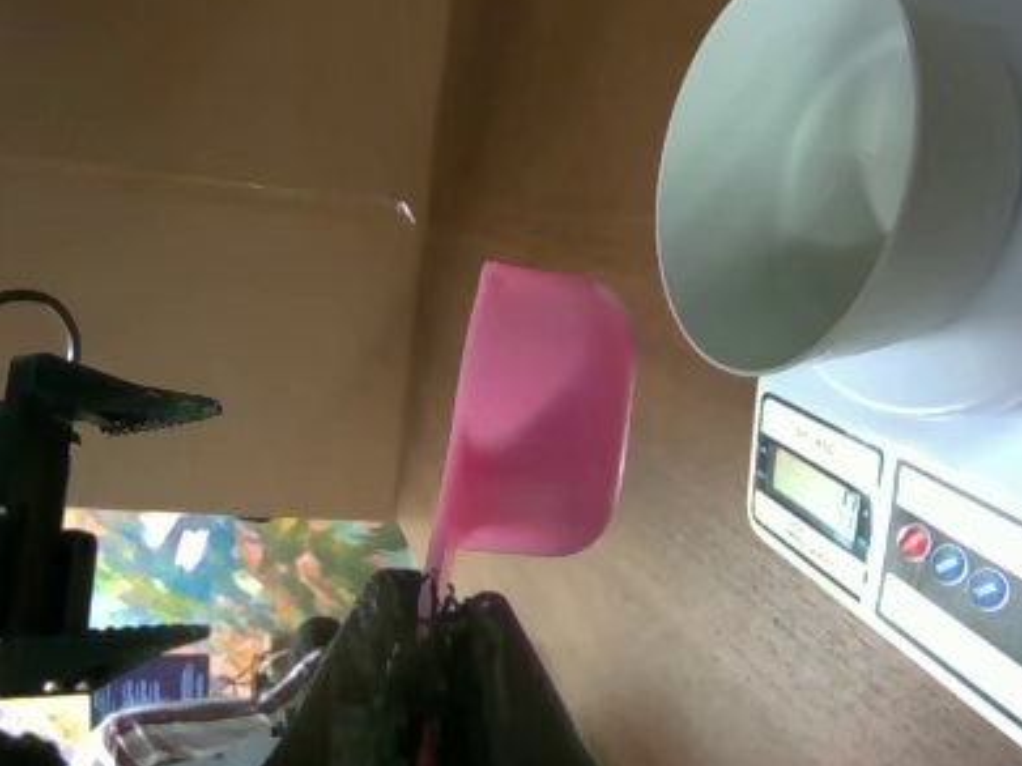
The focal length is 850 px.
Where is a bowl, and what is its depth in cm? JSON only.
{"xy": [837, 192], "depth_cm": 27.5}
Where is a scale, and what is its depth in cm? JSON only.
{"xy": [976, 456], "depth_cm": 23.9}
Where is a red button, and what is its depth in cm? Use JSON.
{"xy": [913, 534], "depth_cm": 26.4}
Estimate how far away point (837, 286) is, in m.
0.270
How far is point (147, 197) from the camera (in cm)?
96.7
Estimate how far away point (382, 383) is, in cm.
106.7
